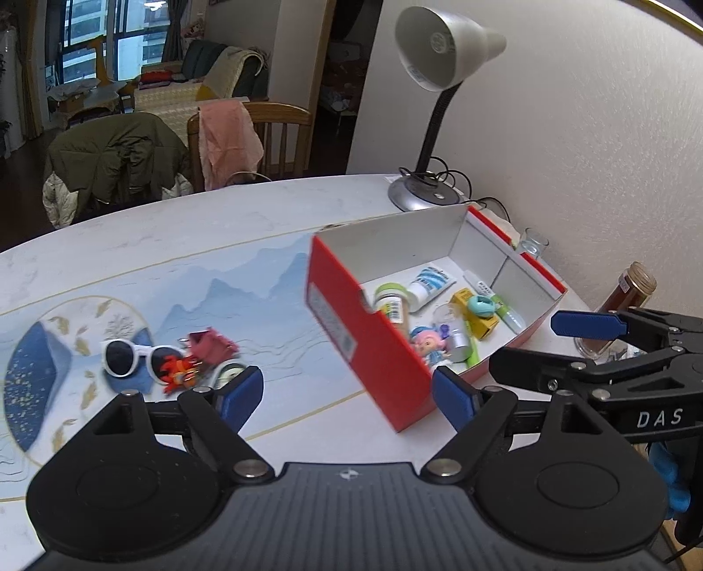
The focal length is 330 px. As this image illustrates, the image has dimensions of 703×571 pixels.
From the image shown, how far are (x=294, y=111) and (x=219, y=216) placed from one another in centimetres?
72.7

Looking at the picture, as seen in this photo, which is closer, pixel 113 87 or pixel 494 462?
pixel 494 462

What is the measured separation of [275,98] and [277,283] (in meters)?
1.885

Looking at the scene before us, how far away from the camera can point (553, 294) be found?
0.402 meters

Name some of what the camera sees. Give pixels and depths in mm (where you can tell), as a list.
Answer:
- white table [184,228]: 497 mm
- brown jar [615,307]
- red clip [211,347]: 315 mm
- red box [352,325]: 342 mm

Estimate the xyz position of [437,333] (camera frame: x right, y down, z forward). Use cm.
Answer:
(10.9, 4.9, 39.4)

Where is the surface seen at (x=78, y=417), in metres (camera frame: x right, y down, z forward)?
(-0.297, 0.136, 0.251)

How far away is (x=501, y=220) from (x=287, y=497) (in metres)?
0.769

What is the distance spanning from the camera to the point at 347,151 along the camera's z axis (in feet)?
9.240

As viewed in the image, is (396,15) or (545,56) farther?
(396,15)

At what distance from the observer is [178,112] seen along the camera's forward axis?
1.432 m

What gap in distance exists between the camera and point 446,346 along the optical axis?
0.384 meters

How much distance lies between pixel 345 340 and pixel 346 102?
3316 mm

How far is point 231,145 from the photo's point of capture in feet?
3.331

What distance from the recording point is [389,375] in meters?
0.307

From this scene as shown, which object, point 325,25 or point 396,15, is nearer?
point 396,15

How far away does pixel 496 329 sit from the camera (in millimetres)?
460

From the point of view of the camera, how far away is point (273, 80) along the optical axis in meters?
1.716
